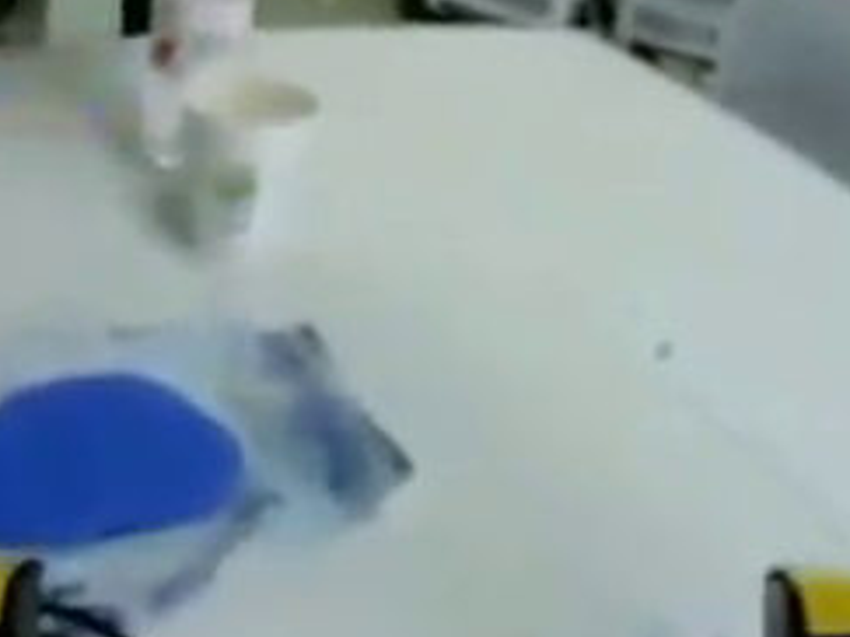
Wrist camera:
From this photo, how wide is the paper cup at (243, 145) in metres? Tell me briefly.
Answer: Approximately 0.060 m.
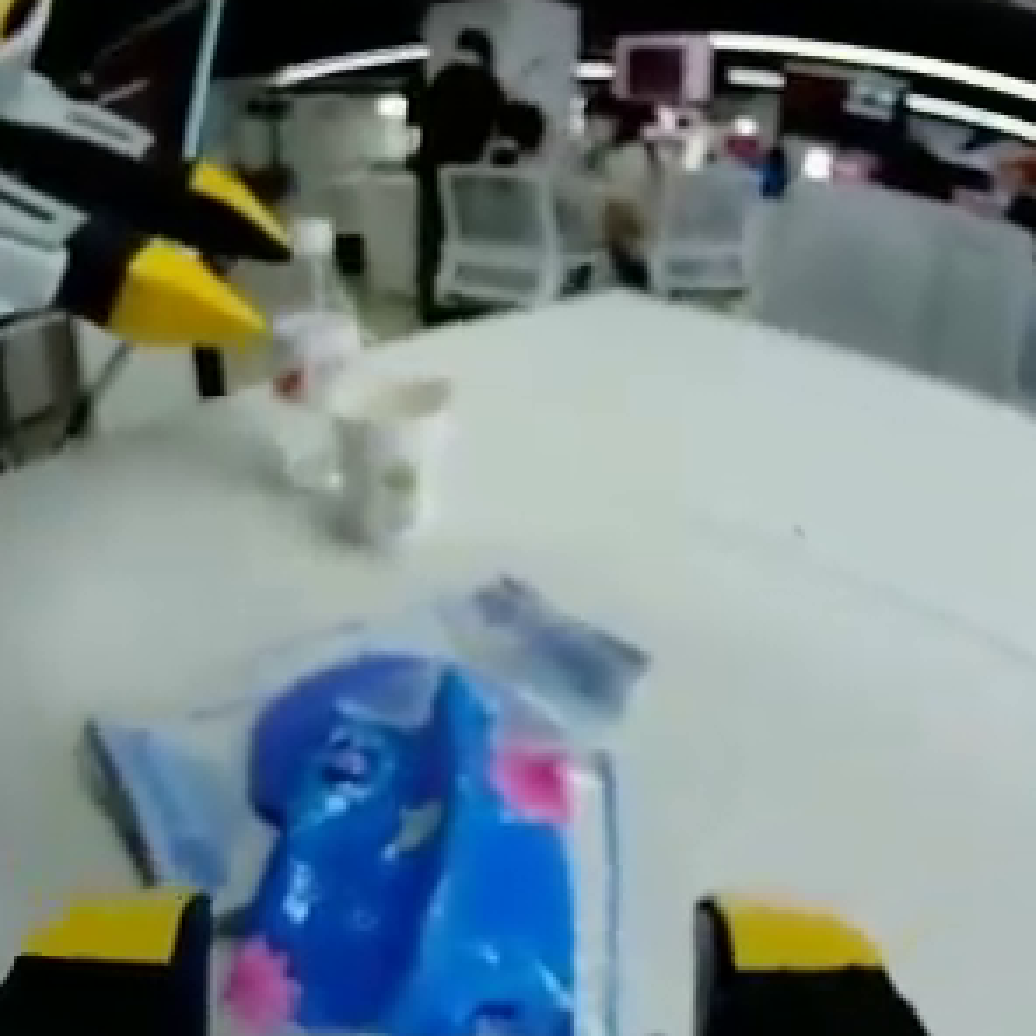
From this photo, how wide is the cup at (379, 502) in metres? Tell me briefly.
Answer: Approximately 0.057 m.
